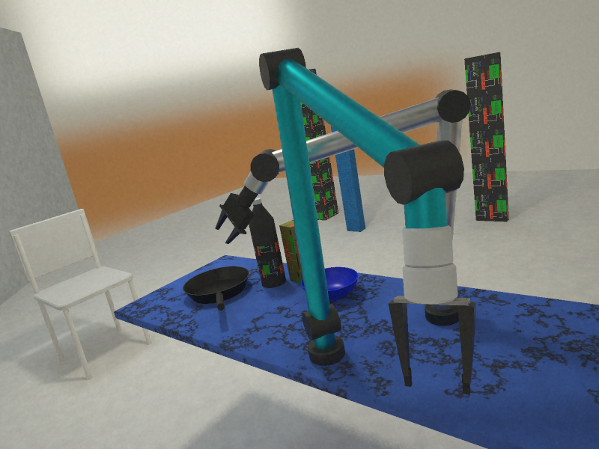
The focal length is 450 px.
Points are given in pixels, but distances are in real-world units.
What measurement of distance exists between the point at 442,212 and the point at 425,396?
514 millimetres

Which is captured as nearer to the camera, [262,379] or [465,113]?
[465,113]

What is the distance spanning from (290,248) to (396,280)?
1.208 ft

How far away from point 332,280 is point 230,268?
17.11 inches

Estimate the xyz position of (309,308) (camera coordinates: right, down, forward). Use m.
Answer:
(0.024, 0.197, 1.061)

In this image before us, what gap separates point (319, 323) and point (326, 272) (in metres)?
0.461

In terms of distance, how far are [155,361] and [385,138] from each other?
7.698ft

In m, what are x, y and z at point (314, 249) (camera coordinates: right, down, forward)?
(0.034, 0.055, 0.995)

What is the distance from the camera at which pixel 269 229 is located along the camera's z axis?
1.526 meters

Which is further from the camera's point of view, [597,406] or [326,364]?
[326,364]

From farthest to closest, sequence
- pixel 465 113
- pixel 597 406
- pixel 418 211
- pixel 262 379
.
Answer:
pixel 262 379 → pixel 465 113 → pixel 597 406 → pixel 418 211

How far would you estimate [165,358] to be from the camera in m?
2.580

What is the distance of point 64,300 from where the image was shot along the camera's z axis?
7.994ft

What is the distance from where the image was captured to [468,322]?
55.9cm

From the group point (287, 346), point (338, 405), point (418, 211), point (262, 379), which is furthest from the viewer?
point (262, 379)

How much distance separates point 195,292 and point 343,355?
0.744 m

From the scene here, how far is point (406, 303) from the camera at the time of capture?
0.612m

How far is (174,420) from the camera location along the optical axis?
2035 mm

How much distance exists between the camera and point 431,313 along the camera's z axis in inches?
45.61

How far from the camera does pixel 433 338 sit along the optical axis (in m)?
1.107

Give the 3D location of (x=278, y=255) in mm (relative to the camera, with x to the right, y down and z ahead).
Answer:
(-71, 107, 1566)

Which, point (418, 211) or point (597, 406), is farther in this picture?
point (597, 406)

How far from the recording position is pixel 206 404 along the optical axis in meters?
2.108
